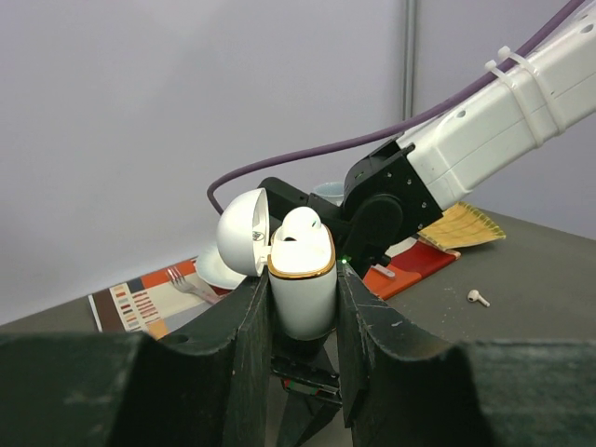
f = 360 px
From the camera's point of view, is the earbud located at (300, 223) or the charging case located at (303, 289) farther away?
The earbud.
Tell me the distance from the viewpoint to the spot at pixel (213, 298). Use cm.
Around 57.9 centimetres.
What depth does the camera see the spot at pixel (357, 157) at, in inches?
Around 37.4 inches.
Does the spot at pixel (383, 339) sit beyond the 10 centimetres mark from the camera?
Nope.
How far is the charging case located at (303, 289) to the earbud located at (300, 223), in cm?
Around 3.0 centimetres.
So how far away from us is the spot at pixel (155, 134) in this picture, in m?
Around 0.652 metres.
